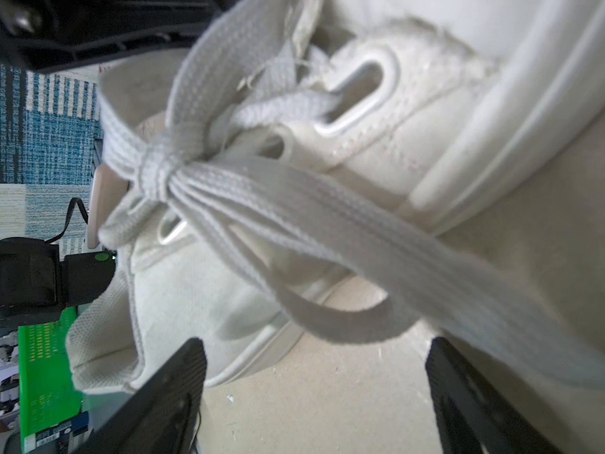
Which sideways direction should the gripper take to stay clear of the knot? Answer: right
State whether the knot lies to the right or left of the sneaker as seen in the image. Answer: left
